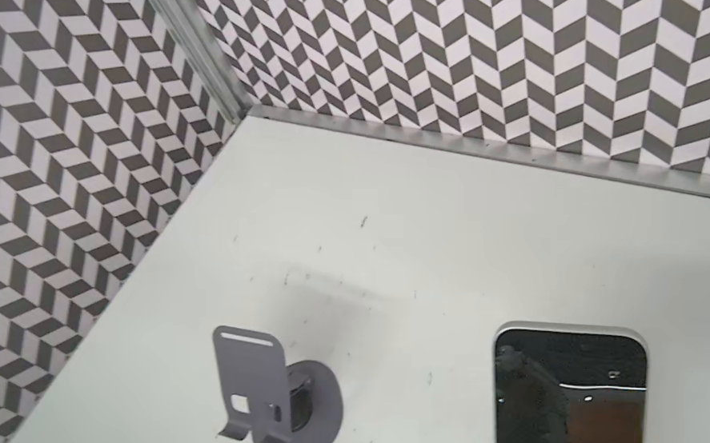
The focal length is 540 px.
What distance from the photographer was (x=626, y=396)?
0.263m

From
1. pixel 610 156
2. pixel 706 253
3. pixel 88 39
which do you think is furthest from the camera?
pixel 88 39

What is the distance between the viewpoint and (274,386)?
0.376 metres

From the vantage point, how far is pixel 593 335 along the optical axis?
256 mm

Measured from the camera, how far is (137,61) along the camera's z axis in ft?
2.140

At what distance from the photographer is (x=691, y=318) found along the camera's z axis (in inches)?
15.81

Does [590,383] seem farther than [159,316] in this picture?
No

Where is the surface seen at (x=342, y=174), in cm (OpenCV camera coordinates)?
(-1.3, -4.6, 58.9)

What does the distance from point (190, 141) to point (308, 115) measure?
192 millimetres

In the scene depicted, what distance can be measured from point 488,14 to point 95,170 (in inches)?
18.41

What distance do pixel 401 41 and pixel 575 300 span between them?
25.8 cm

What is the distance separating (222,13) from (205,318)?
31.3cm

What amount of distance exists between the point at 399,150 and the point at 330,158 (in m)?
0.078

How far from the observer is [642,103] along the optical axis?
0.431 metres

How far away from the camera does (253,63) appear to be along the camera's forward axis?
25.15 inches

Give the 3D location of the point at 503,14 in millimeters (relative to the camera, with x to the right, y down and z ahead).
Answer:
(115, -149, 432)

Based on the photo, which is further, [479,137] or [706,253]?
[479,137]

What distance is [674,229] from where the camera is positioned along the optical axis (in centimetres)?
44.5

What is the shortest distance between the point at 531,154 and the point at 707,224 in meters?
0.152

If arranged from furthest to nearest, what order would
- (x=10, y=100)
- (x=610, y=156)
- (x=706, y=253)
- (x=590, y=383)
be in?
(x=10, y=100) → (x=610, y=156) → (x=706, y=253) → (x=590, y=383)

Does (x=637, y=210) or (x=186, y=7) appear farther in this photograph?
(x=186, y=7)

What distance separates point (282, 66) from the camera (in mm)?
615

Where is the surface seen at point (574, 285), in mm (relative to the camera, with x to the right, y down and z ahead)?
(177, 50, 441)
